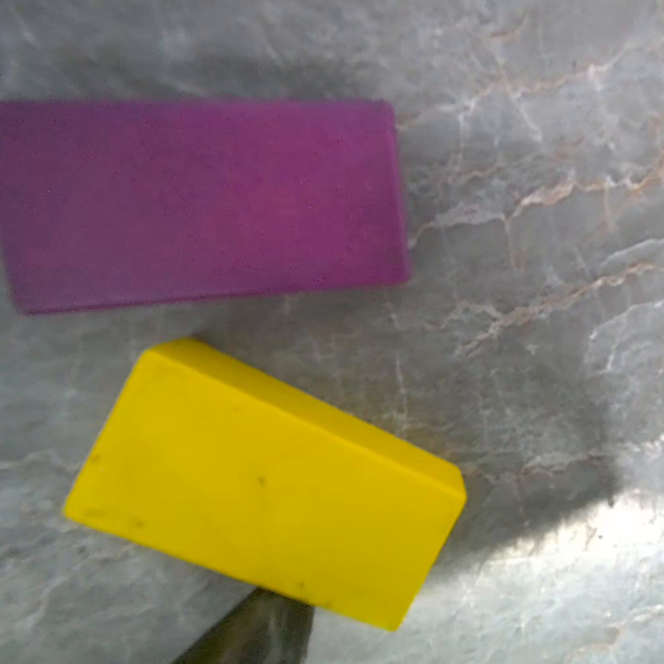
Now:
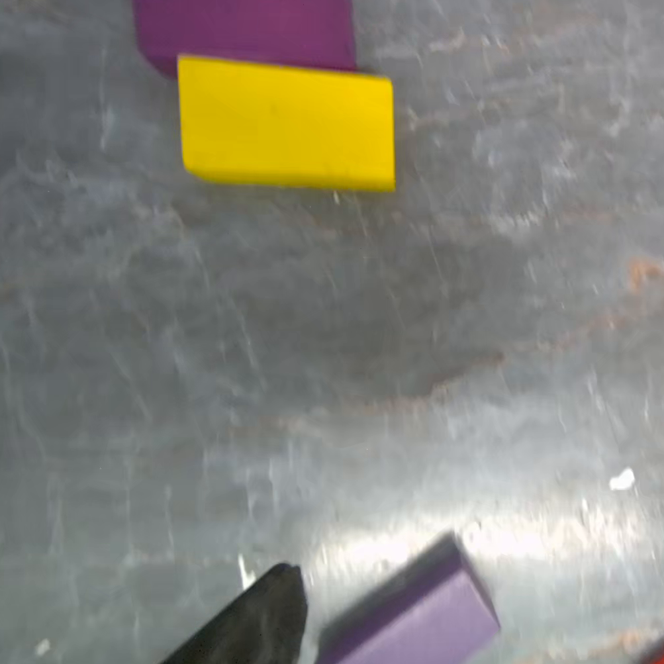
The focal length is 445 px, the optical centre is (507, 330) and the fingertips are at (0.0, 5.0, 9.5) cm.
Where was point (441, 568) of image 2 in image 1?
out of view
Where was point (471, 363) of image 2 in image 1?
[573, 652]
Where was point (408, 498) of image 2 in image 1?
out of view
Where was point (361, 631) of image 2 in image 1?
out of view
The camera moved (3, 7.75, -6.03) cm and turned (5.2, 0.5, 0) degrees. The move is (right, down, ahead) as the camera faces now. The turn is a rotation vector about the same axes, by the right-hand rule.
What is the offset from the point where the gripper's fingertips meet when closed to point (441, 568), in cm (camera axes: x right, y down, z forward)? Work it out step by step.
Same point in image 1: out of view, so can't triangulate
Estimated depth ≈ 16.5 cm
Right of the camera ≈ -2.4 cm
Down from the camera ≈ 8.3 cm
Offset = (right, down, depth) - fingertips = (-2.4, 8.3, 16.5) - (0.0, 5.0, 9.5) = (-2.4, 3.3, 7.0) cm
Between the fingers? no
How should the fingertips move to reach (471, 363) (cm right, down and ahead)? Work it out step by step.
Same point in image 1: (573, 652)
Lens distortion: small
With the camera's turn undone = (573, 652) rotated by (-5.2, -0.5, 0) degrees = (574, 718)
Parallax in y = 718 - 363 = 355 px
Pixels from centre = 718 - 330 = 388 px
Depth = (focal length · move down - pixels from centre · move ahead) / parallax = (445 · 7.75 - 388 · (-6.03)) / 355 = (3448.75 - (-2339.64)) / 355 = 5788.39 / 355 = 16.3 cm
Right of the camera = (x - centre x) · depth / focal length = (471 - 507) · 16.3 / 445 = -1.3 cm
Down from the camera = (y - centre y) · depth / focal length = (363 - 330) · 16.3 / 445 = 1.2 cm
Offset = (right, down, depth) - fingertips = (-1.3, 1.2, 16.3) - (0.0, 5.0, 9.5) = (-1.3, -3.8, 6.8) cm
Between the fingers? no
